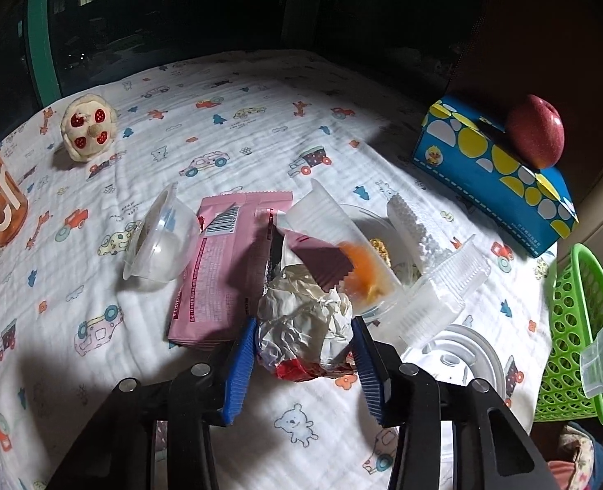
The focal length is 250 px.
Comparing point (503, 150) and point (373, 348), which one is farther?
point (503, 150)

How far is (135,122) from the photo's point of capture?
27.9 centimetres

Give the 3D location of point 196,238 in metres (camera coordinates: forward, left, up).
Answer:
(0.159, 0.070, 0.005)

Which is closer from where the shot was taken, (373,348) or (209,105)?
(373,348)

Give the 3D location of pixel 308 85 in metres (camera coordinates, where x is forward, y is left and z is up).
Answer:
(0.394, -0.012, 0.291)

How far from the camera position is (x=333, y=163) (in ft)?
0.842

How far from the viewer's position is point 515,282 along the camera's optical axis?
192 mm

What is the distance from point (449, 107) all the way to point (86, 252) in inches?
15.67

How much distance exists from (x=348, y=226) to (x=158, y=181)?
190 millimetres

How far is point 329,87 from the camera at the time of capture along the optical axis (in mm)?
399

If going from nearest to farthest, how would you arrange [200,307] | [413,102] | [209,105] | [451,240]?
[200,307] → [451,240] → [209,105] → [413,102]

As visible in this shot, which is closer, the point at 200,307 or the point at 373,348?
the point at 373,348

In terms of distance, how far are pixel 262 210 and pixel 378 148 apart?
187 mm

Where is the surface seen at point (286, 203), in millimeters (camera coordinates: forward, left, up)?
(195, 11, 33)

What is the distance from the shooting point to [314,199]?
14.7cm

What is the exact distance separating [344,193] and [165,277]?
16.9cm

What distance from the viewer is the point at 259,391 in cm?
12.9

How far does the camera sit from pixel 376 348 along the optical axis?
8.7 cm

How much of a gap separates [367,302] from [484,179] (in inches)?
8.52

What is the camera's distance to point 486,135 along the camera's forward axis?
200 mm

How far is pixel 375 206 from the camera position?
0.746 feet

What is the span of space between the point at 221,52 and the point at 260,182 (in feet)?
1.549

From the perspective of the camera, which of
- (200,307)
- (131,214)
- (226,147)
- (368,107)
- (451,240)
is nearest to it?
(200,307)
